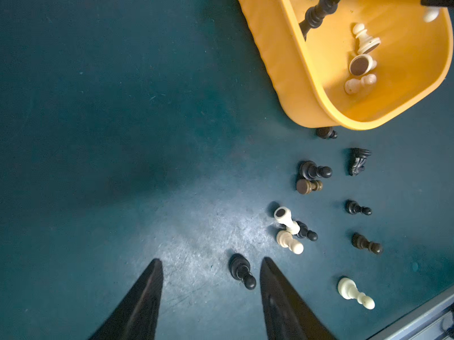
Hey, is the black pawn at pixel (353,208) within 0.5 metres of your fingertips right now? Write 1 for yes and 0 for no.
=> 1
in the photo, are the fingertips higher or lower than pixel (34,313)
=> higher
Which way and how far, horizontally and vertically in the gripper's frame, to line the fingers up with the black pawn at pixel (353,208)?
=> right 16.6 centimetres, down 5.3 centimetres
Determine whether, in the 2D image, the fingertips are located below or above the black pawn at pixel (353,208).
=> below
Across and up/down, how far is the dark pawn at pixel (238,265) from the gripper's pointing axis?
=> right 2.7 centimetres, down 7.6 centimetres
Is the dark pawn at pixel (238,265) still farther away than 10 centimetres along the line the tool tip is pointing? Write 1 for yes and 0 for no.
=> 0
